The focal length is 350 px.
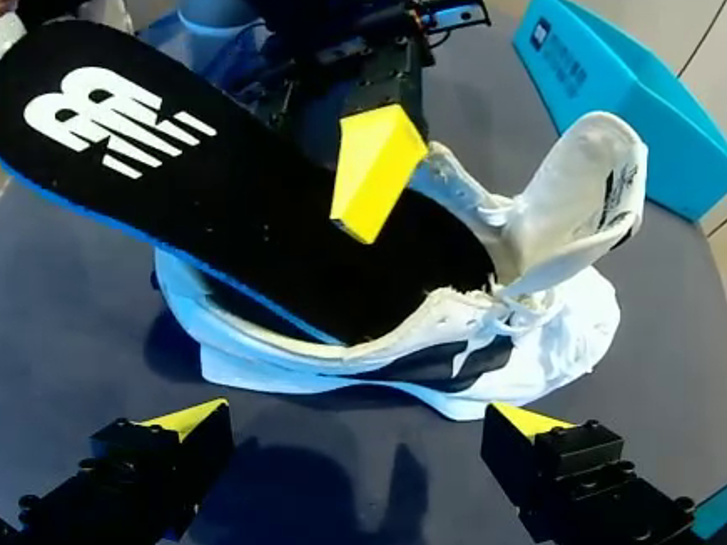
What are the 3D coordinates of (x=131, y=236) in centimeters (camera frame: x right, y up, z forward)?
(-17.9, 2.9, 22.9)

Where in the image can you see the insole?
(186,188)

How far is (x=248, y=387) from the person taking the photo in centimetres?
19.2

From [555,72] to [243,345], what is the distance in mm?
512

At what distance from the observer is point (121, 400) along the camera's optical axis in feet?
0.57

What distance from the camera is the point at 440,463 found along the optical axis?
0.625 ft

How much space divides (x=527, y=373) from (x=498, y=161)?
0.764ft

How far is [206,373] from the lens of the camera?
7.45 inches

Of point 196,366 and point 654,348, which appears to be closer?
point 196,366

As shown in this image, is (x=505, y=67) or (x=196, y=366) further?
(x=505, y=67)

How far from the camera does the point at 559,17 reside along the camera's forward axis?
0.36 m

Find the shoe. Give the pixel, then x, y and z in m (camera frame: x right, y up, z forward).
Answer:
(470, 353), at (0.052, -0.039, 0.161)

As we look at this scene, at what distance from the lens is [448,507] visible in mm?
177

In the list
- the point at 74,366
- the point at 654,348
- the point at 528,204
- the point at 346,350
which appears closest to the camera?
the point at 346,350

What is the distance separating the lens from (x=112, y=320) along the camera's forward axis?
0.20 m

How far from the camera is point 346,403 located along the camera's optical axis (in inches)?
7.93

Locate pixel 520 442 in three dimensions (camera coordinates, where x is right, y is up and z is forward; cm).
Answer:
(4.6, -4.9, 8.7)

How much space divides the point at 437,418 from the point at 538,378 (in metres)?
0.07

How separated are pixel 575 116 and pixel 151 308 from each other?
483 millimetres
